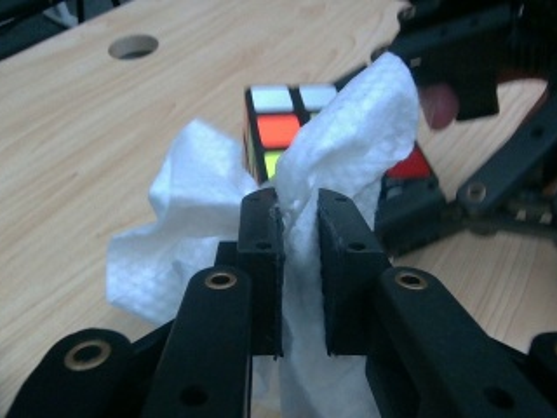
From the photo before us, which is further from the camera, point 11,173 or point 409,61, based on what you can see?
point 11,173

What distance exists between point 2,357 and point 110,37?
0.322 m

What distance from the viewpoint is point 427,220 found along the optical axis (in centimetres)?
11.4

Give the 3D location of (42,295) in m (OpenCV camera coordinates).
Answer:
(-0.131, 0.048, 0.202)

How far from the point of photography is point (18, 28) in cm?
151.2

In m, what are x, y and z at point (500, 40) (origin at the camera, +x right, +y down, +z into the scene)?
(0.078, -0.059, 0.136)

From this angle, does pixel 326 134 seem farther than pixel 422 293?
Yes

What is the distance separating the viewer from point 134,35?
38.2cm

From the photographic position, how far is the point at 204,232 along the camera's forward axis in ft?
0.402

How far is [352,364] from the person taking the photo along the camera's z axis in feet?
0.271

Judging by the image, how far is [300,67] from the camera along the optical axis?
34.5cm

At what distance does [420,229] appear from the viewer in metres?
0.116

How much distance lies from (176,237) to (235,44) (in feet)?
0.974

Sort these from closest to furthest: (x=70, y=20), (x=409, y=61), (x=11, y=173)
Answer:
(x=409, y=61) < (x=11, y=173) < (x=70, y=20)

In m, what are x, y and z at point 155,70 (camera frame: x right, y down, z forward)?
(-0.113, -0.127, 0.342)

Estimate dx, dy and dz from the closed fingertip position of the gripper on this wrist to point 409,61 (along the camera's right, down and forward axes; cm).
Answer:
(4.7, -6.5, 3.5)

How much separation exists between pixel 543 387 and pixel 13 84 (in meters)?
0.413

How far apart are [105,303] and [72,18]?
172.1 centimetres

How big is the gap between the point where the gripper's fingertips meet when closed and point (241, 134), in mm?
186

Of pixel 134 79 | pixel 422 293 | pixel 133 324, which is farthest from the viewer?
pixel 134 79

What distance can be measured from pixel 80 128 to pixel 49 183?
0.059m

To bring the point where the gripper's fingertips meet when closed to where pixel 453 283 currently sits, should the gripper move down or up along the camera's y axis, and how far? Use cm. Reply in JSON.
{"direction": "down", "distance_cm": 3.3}

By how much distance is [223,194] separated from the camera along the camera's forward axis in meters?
0.117

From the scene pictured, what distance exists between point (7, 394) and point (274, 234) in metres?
0.176

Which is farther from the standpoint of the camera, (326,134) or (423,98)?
(423,98)

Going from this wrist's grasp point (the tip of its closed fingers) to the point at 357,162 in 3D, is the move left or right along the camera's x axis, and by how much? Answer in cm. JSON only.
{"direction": "right", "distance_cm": 1.7}

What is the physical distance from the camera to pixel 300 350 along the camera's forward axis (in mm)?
87
